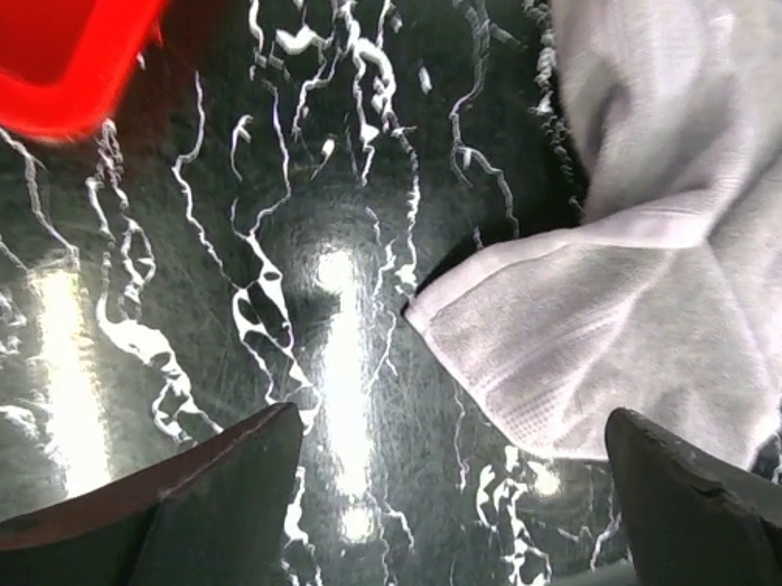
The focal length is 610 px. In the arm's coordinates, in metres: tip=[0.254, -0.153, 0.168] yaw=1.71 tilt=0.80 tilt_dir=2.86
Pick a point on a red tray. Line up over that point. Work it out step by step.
Red tray: at (52, 38)
Going straight down, the gripper lands at: (326, 340)
Error right in the picture ≈ -0.106 m
Error up in the picture ≈ 0.124 m
Picture right, in the arm's axes = (cos(yaw), sin(yaw)) = (cos(1.71), sin(1.71)) = (-0.139, 0.990)
Picture up, in the arm's axes = (-sin(yaw), cos(yaw)) = (-0.990, -0.139)
Move = error right × picture right + error up × picture up = -0.106 × (-0.139, 0.990) + 0.124 × (-0.990, -0.139) = (-0.108, -0.122) m
Target = tip + move = (0.254, -0.153) + (-0.108, -0.122) = (0.146, -0.275) m
Distance to move = √((-0.108)² + (-0.122)²) = 0.163 m
Lined up before moving (within 0.02 m)? 0.163 ≥ 0.02, so no
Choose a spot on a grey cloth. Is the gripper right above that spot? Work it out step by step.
Grey cloth: at (767, 156)
Going straight down, the gripper lands at: (326, 340)
Error right in the picture ≈ 0.273 m
Error up in the picture ≈ 0.107 m
Picture right, in the arm's axes = (cos(yaw), sin(yaw)) = (cos(1.71), sin(1.71)) = (-0.139, 0.990)
Picture up, in the arm's axes = (-sin(yaw), cos(yaw)) = (-0.990, -0.139)
Move = error right × picture right + error up × picture up = 0.273 × (-0.139, 0.990) + 0.107 × (-0.990, -0.139) = (-0.144, 0.255) m
Target = tip + move = (0.254, -0.153) + (-0.144, 0.255) = (0.110, 0.102) m
Distance to move = √((-0.144)² + 0.255²) = 0.293 m
Lined up (within 0.02 m)? 0.293 ≥ 0.02, so no
